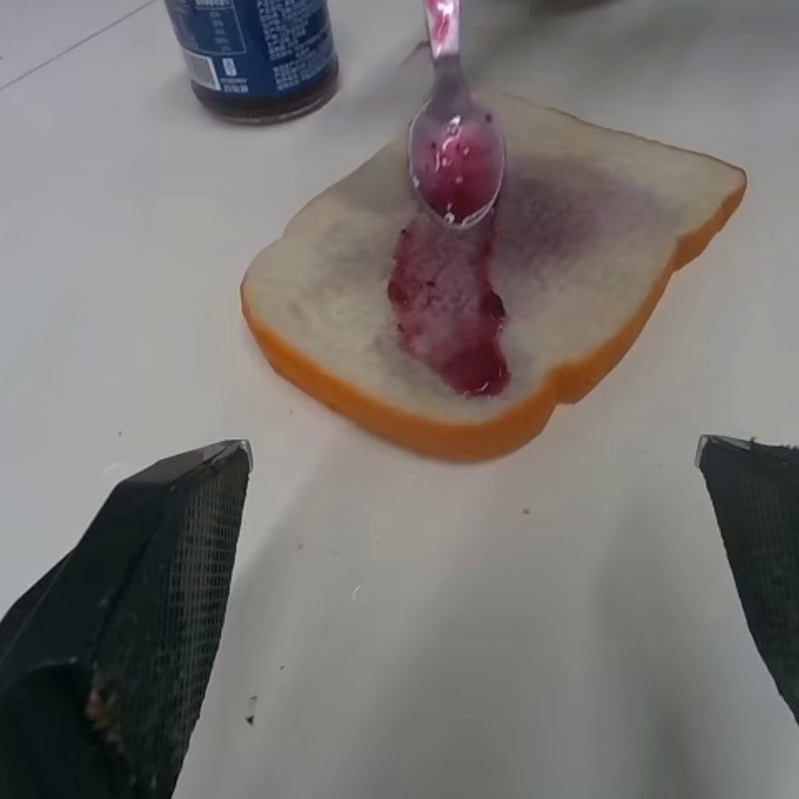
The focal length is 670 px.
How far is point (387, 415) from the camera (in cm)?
15.5
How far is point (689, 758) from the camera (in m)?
0.114
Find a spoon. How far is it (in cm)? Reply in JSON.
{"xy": [453, 133], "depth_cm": 17.5}
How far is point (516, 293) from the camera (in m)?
0.171
